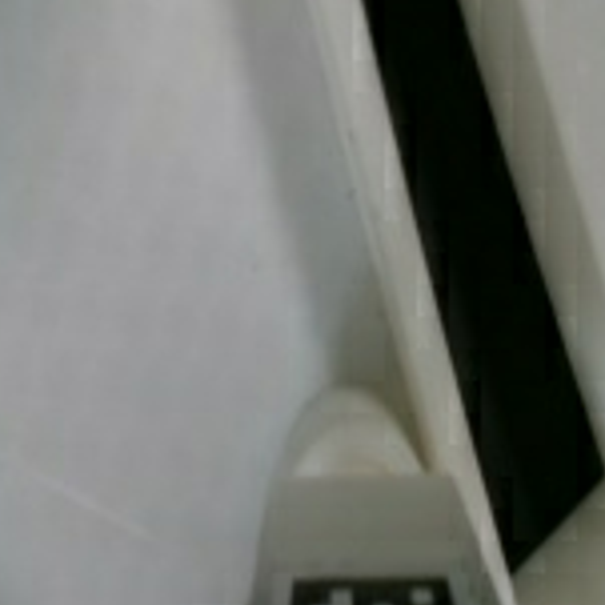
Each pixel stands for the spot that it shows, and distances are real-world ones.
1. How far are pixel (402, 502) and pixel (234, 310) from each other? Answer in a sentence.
My estimate is 6.6 cm.
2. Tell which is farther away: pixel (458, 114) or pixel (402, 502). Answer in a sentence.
Pixel (458, 114) is further away.
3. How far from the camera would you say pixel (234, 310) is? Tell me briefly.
Somewhere near 14.2 cm.
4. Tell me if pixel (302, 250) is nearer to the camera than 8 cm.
no
